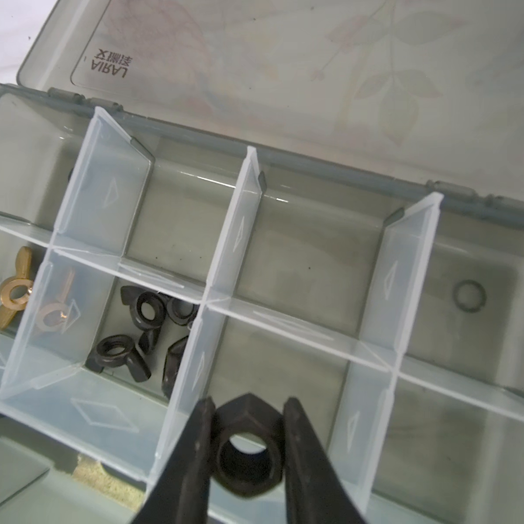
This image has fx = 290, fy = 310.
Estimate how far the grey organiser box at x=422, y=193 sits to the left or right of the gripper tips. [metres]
Right 0.073 metres

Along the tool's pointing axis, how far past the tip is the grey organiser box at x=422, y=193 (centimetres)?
5.2 centimetres

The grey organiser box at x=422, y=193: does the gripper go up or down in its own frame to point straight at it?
Up

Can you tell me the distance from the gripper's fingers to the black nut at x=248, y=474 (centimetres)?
1.5 centimetres

